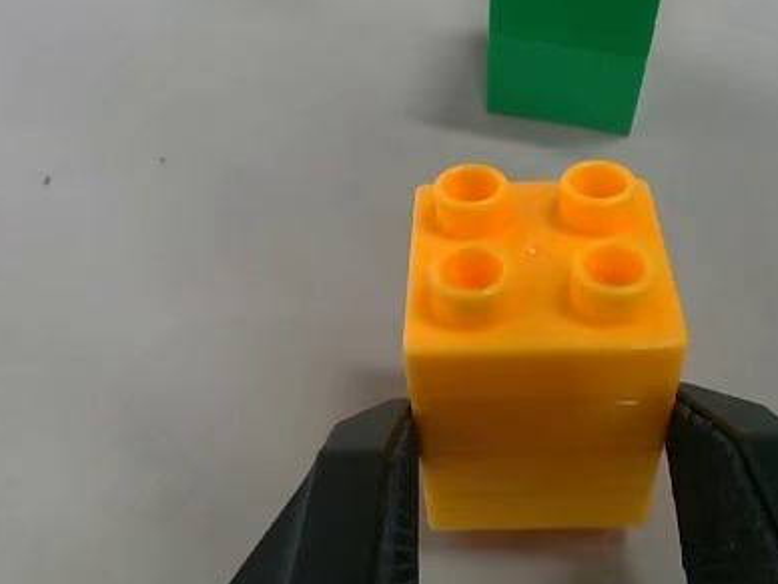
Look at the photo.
[request] Before the grasp: does the yellow-orange cube at (542, 330) fit within a 2.5 in grip aperture? Answer yes or no.
[reply] Yes.
[request] I'm trying to figure out if the green cube at (576, 9) or the yellow-orange cube at (542, 330) is closer to the camera. Which? Answer in a sentence.
[reply] The nearer one is the yellow-orange cube.
[request] How long is the yellow-orange cube at (542, 330), as best you can tell? Tell me briefly.
[reply] Roughly 1.8 in.
[request] Measure how far the yellow-orange cube at (542, 330) and the green cube at (576, 9) are from each other. Answer in a sentence.
[reply] I get 3.3 in.
